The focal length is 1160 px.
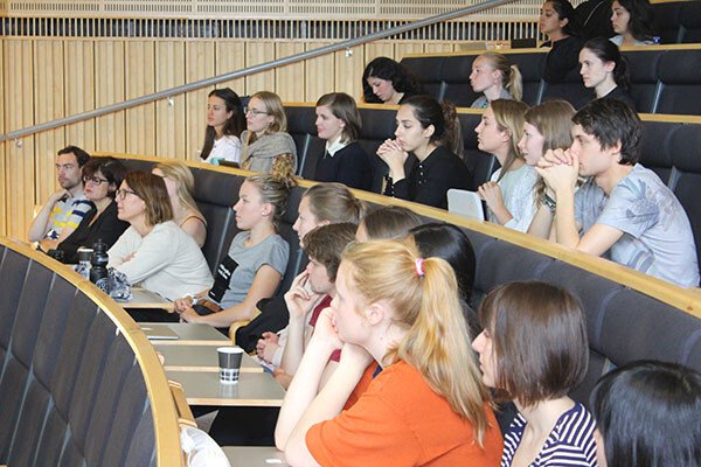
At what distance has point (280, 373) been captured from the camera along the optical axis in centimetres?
330

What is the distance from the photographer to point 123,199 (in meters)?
5.11

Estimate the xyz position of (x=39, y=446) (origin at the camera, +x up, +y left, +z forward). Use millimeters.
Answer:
(-559, 817, 3037)

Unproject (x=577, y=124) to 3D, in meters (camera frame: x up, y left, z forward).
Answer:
(0.31, -0.64, 3.26)

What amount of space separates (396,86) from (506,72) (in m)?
0.82

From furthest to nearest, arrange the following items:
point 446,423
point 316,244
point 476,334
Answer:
point 316,244
point 476,334
point 446,423

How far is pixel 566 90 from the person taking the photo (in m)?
5.89

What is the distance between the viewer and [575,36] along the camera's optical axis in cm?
587

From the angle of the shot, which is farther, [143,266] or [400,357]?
[143,266]

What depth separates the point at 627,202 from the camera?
10.3 feet

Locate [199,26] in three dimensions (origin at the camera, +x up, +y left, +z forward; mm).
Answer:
(1485, 1083, 8289)

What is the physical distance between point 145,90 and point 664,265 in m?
5.75

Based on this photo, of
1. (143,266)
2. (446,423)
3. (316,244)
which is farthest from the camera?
(143,266)

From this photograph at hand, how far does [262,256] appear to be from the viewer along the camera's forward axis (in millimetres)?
4566

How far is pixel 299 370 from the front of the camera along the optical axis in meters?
2.51

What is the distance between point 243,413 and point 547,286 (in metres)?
1.50

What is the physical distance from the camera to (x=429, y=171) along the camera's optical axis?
467 cm

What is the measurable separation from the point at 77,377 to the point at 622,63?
10.1 feet

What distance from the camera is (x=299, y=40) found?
832 cm

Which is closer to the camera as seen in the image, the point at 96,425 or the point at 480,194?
the point at 96,425

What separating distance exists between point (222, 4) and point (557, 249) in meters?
5.96

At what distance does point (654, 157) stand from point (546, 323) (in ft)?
7.25

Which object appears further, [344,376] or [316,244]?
[316,244]
